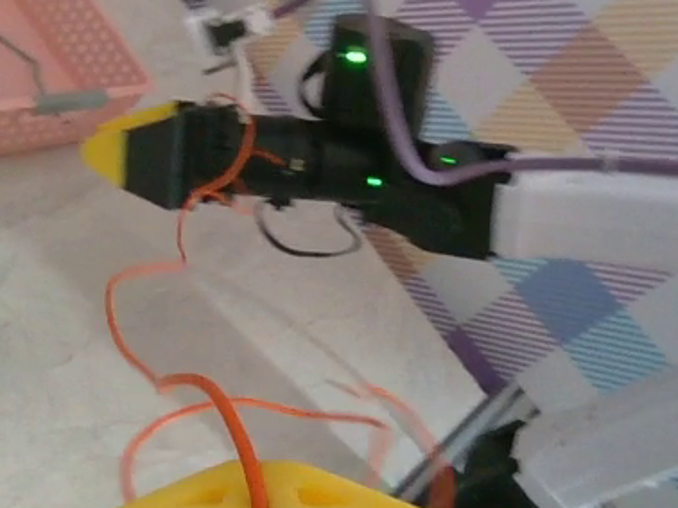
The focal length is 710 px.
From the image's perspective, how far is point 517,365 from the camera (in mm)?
905

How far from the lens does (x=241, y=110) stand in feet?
1.469

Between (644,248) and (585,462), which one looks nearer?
(644,248)

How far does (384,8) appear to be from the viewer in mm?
887

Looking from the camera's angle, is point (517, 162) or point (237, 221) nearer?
point (517, 162)

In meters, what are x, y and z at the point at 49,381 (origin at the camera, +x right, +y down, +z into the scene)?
(-0.214, 0.095, 0.503)

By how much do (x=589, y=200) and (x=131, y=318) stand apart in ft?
1.205

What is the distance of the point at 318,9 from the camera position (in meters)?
0.935

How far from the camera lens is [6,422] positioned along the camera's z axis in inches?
18.26

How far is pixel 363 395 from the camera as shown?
2.344 feet

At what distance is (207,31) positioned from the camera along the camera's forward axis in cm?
43.5

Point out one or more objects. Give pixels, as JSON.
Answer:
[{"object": "short black wire", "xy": [312, 254]}]

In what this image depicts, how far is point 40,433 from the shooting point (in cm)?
47.5

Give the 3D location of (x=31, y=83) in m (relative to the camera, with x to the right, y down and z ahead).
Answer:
(-0.305, -0.169, 0.664)

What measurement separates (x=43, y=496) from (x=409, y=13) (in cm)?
68.2

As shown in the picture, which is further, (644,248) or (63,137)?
(63,137)

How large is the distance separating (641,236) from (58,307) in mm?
417

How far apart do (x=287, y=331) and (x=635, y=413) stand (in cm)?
32.3
